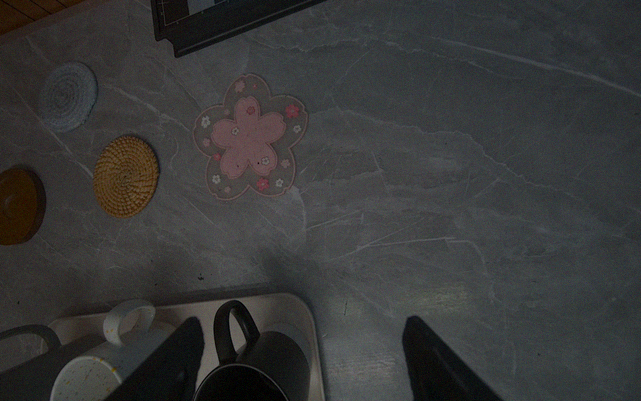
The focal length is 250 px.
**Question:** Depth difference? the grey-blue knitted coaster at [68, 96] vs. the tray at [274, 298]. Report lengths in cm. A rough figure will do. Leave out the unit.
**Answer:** 6

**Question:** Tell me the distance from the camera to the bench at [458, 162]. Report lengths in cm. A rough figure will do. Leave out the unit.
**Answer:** 28

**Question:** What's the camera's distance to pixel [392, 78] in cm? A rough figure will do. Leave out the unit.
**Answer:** 29

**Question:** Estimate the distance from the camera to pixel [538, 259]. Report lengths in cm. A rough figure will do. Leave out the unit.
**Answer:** 27

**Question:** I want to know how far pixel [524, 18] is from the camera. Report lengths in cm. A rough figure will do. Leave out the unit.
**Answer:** 28

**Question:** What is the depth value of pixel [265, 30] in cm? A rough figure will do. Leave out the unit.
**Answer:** 32

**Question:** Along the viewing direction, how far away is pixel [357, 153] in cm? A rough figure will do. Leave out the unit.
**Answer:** 29

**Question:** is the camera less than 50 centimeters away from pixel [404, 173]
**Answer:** Yes

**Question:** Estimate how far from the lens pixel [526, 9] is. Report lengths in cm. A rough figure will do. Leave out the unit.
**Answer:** 28

